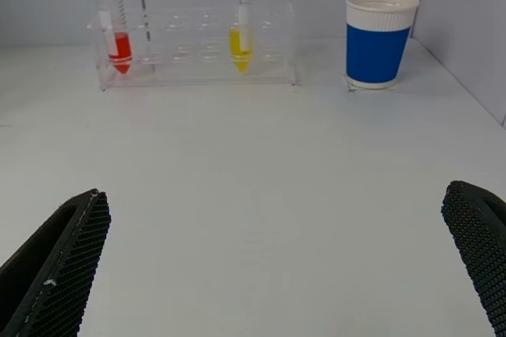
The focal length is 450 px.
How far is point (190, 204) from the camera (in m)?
0.351
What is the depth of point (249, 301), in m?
0.272
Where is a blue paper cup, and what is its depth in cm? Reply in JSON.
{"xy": [379, 9], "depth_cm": 45.4}
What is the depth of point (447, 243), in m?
0.308
